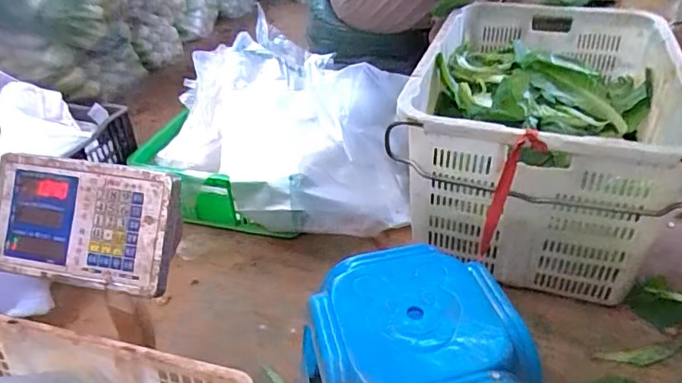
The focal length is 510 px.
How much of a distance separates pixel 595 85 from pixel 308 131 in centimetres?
62.7

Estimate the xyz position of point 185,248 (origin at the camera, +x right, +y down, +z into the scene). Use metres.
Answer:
(-0.332, 0.121, 1.105)

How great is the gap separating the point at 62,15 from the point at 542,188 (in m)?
1.371

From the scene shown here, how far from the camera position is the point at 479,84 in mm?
1078

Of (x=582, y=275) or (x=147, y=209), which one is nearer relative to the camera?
(x=147, y=209)

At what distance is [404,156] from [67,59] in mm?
1158

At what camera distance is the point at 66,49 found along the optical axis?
4.984 ft

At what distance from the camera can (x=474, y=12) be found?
1265 mm

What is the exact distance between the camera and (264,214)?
1.077 metres

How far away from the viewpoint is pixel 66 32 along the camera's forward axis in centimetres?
146.8

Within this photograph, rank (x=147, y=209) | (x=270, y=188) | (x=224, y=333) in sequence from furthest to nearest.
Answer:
(x=270, y=188), (x=224, y=333), (x=147, y=209)

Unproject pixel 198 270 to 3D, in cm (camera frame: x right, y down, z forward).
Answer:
(-29.5, 16.2, 106.9)

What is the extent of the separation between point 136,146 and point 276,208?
44.3cm

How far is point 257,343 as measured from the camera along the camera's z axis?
0.902m

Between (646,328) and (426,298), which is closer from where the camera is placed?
(426,298)

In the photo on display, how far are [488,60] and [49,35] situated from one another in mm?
1211

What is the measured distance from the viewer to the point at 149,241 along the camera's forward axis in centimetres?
61.1

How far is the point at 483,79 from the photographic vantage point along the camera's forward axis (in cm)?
107.3

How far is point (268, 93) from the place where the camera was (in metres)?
1.251

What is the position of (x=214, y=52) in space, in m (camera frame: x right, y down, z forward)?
(-0.316, -0.347, 1.271)

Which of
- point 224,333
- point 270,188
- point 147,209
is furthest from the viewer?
point 270,188

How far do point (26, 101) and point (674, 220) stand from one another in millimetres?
1460

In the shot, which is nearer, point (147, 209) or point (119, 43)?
point (147, 209)
